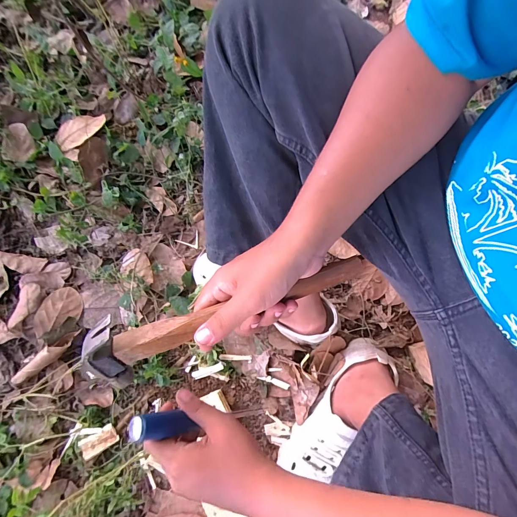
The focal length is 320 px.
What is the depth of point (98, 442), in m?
0.521
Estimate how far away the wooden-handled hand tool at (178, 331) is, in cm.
31.2
